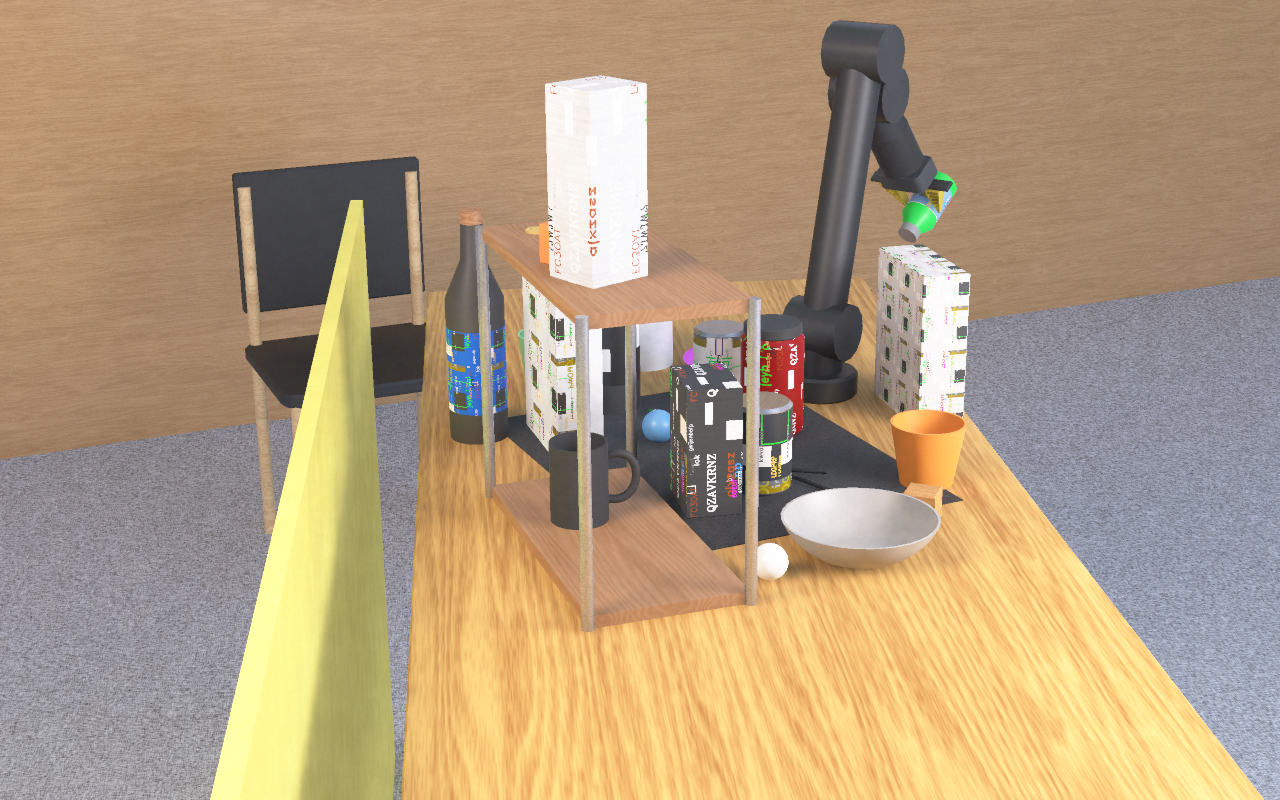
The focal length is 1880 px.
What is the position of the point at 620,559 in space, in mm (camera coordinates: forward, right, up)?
(2039, -21, -173)

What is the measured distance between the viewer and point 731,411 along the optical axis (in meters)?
2.15

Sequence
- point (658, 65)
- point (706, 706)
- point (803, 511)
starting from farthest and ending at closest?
point (658, 65) → point (803, 511) → point (706, 706)

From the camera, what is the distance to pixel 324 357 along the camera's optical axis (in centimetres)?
226.7

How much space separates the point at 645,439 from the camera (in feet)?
7.98

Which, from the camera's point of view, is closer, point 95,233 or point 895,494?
point 895,494

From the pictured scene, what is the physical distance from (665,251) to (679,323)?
89.6cm

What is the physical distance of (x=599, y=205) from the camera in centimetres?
187.0

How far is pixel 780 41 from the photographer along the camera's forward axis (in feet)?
17.69

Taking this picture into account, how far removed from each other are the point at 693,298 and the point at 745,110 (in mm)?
3639

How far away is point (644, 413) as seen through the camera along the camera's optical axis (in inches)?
99.53

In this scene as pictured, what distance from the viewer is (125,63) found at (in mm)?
4684

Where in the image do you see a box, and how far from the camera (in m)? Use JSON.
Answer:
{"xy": [597, 180], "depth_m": 1.860}

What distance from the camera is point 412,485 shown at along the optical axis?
4658mm

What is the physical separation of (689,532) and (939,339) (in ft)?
1.66

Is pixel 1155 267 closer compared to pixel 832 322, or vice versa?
pixel 832 322

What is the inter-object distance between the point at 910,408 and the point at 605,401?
0.41 meters

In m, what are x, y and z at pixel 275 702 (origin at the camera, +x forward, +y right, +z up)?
(1.555, -0.302, -0.250)
